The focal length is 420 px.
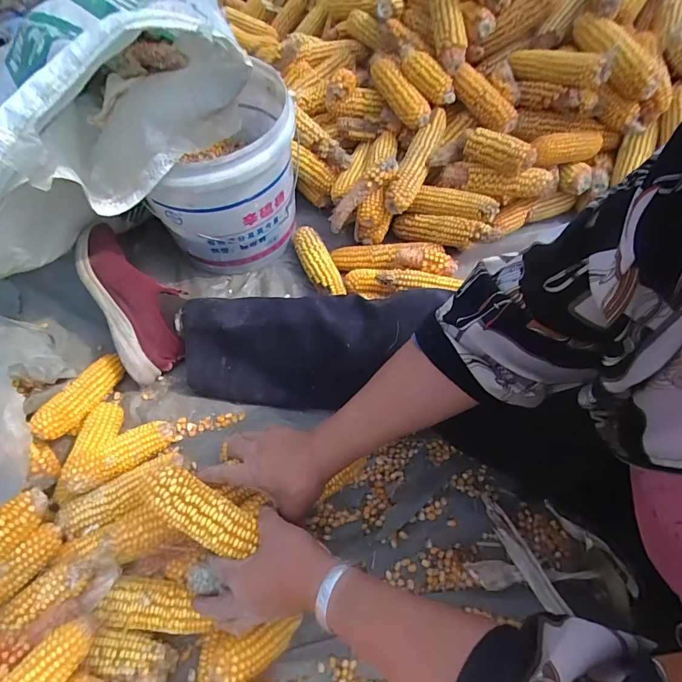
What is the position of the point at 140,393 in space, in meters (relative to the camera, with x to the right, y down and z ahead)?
(-0.307, 0.081, 0.649)

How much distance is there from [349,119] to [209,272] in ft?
1.23

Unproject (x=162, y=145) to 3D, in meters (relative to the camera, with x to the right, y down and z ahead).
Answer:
(-0.212, -0.232, 0.502)

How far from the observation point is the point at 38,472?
538 millimetres

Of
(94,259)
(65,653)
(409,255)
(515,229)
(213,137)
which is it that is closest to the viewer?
(65,653)

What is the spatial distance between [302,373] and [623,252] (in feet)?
1.40

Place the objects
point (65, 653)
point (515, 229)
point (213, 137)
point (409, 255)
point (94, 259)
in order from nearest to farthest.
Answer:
point (65, 653), point (213, 137), point (94, 259), point (409, 255), point (515, 229)

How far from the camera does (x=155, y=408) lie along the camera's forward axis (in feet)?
2.10

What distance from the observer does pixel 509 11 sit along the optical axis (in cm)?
75.5

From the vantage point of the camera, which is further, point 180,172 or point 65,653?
point 180,172

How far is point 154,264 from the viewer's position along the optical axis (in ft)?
2.57

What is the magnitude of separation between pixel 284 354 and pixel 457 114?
53.3 cm

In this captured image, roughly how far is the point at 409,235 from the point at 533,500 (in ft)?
1.54

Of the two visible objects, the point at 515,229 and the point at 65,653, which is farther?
the point at 515,229

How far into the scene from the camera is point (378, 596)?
1.103 ft

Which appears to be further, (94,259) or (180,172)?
(94,259)

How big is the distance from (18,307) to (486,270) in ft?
2.45

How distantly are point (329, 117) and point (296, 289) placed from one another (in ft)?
1.13

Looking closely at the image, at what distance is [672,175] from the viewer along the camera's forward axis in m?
0.20

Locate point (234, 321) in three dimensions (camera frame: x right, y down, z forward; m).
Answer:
(-0.151, -0.028, 0.601)

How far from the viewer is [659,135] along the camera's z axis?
70.8 cm

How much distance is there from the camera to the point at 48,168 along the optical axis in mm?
398

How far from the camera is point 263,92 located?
64.4 centimetres
